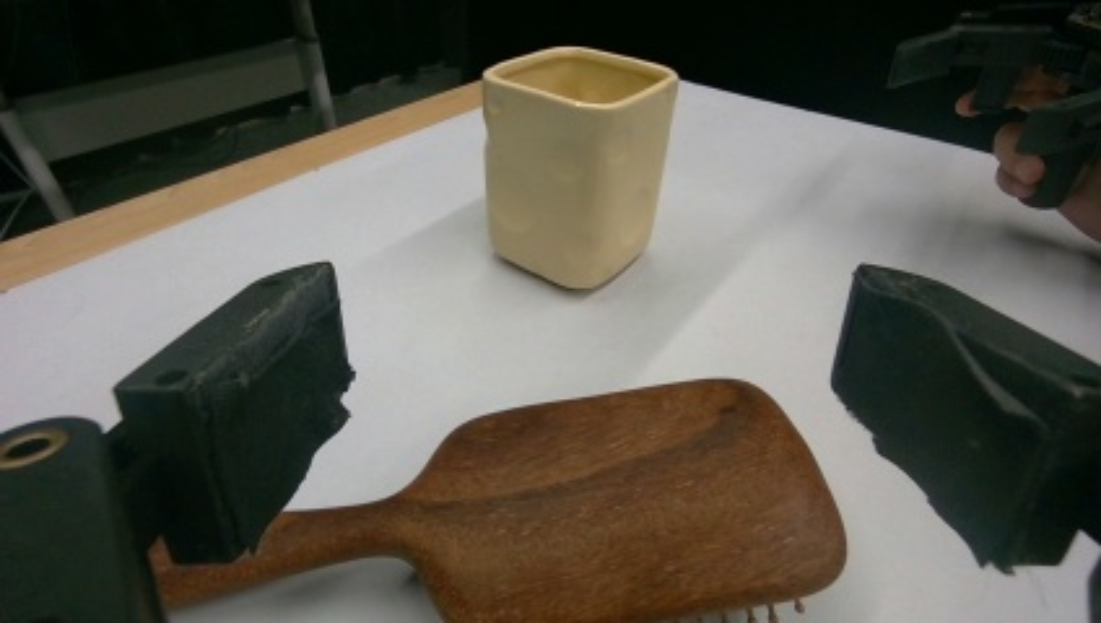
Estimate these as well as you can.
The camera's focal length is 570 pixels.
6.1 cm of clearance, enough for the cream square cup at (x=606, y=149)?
No
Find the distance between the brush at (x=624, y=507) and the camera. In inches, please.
Roughly 7 in
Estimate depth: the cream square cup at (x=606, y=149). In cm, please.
Roughly 26 cm
